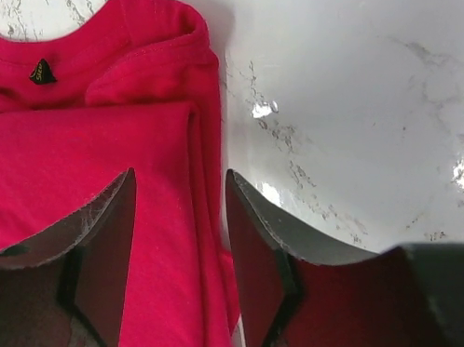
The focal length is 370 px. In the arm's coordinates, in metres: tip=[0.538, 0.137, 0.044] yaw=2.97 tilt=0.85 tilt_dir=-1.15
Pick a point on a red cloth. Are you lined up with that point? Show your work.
Red cloth: at (133, 99)
Where the gripper would land if it went straight down: (197, 172)
Gap right in the picture: about -0.034 m
Gap up in the picture: about 0.031 m
Picture right, in the arm's axes = (cos(yaw), sin(yaw)) = (cos(2.97), sin(2.97)) = (-0.985, 0.171)
Picture up, in the arm's axes = (-sin(yaw), cos(yaw)) = (-0.171, -0.985)
Move = gap right * picture right + gap up * picture up = -0.034 * (-0.985, 0.171) + 0.031 * (-0.171, -0.985) = (0.028, -0.036) m
New position = tip + move = (0.538, 0.137) + (0.028, -0.036) = (0.566, 0.101) m
Length of the move = sqrt(0.028^2 + (-0.036)^2) = 0.046 m
Lined up (within 0.02 m)? 0.046 >= 0.02, so no
